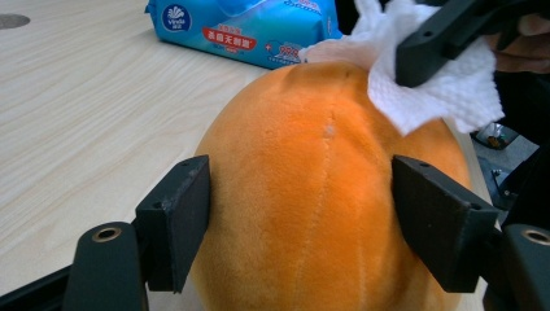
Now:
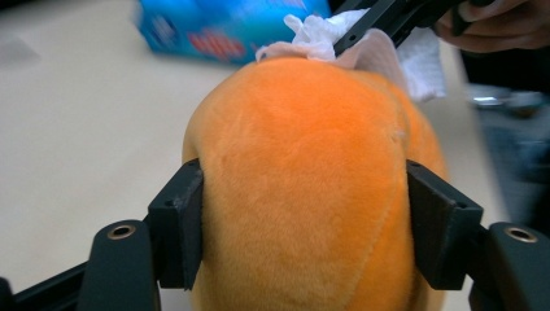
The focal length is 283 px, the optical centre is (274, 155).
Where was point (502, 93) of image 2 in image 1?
hidden
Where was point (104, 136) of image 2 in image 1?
[109, 114]
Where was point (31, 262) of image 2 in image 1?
[27, 233]
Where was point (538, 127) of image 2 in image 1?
[509, 157]
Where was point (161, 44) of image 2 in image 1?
[171, 33]
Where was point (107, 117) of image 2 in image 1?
[112, 96]
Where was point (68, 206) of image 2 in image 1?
[69, 180]
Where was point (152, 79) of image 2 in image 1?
[159, 65]
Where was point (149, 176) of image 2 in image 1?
[157, 157]
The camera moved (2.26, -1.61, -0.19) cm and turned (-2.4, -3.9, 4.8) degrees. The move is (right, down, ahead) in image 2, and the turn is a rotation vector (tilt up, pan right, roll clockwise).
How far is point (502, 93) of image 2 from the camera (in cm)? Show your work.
Match in image 1: hidden, so can't triangulate
Estimated depth: about 139.0 cm
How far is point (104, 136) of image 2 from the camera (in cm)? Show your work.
Match in image 1: (109, 114)
Lens distortion: small
Corrected for the turn = (109, 114) rotated by (2.4, 3.9, -4.8) degrees = (130, 116)
Parallax in x = 130 - 104 = 26 px
Pixels from centre = 130 - 274 = -144 px
Depth = (focal length * move right - pixels from centre * move ahead) / parallax = (283 * 2.26 - (-144) * (-0.19)) / 26 = (639.58 - 27.36) / 26 = 612.22 / 26 = 23.5 cm
